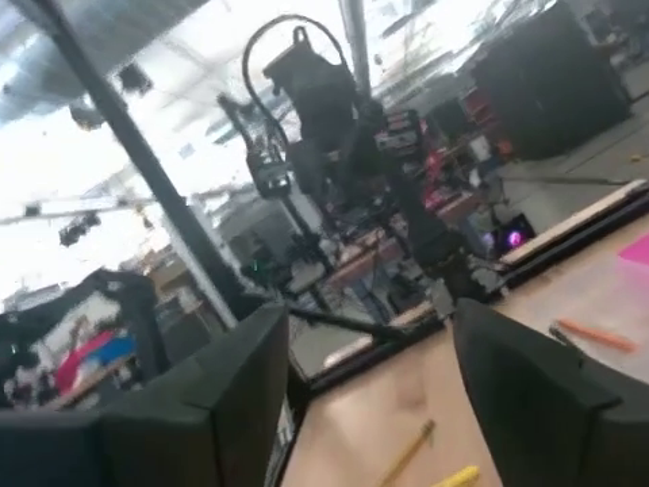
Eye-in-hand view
How far does point (x=89, y=80) sit from point (x=452, y=259) in cm? Tell me briefly.

Looks like 70.1 centimeters.

So how far is point (x=536, y=463) from point (x=88, y=238) in cm? Tell me briefly.

Roughly 498.7 centimeters.

Which one is farther, camera-wise: point (x=89, y=80) or point (x=550, y=290)? Answer in a sentence.

Point (x=89, y=80) sits farther back.

Going by depth from the camera, is point (x=565, y=364) the nearer one relative to point (x=383, y=34)? True or false?

true

Can you measure point (x=565, y=364) to point (x=550, y=290) in cm? Answer in a sentence.

They're about 64.5 centimeters apart.

